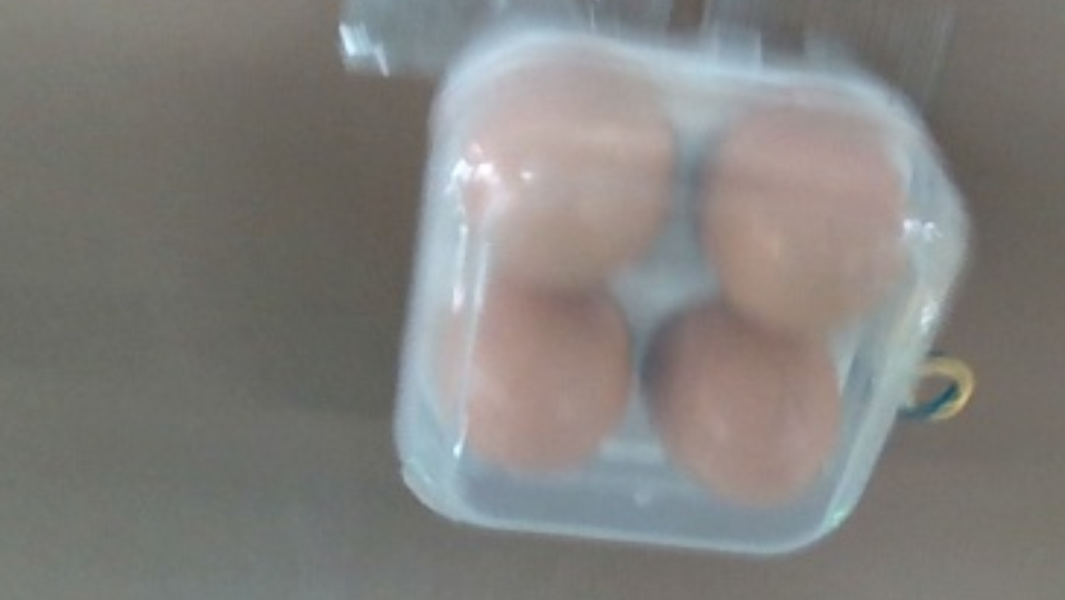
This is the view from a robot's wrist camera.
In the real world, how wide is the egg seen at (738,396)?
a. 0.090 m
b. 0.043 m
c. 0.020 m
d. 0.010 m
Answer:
b
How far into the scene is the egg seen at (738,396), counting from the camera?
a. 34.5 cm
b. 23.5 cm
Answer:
b
